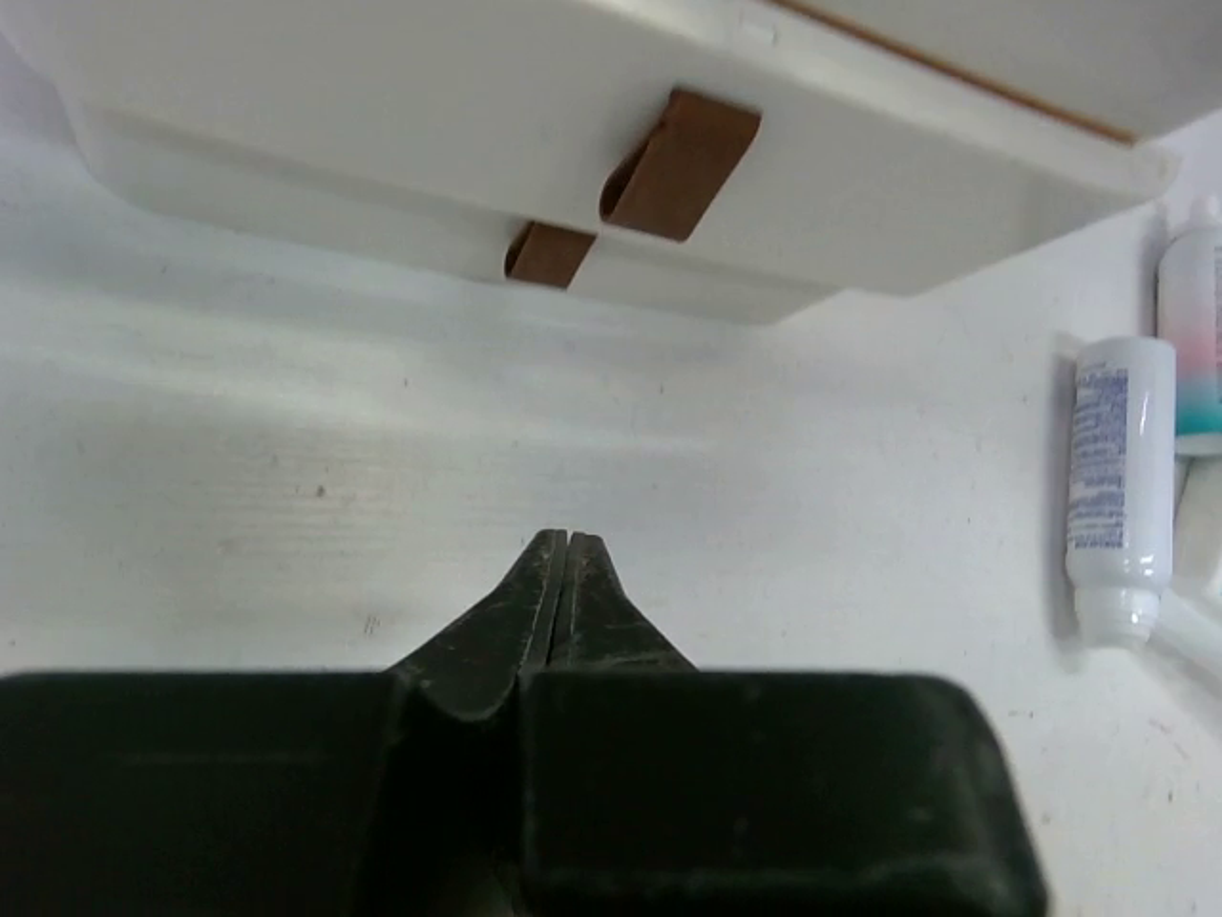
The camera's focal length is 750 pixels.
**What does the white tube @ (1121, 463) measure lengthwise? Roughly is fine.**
about 15 cm

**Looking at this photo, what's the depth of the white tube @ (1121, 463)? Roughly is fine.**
about 36 cm

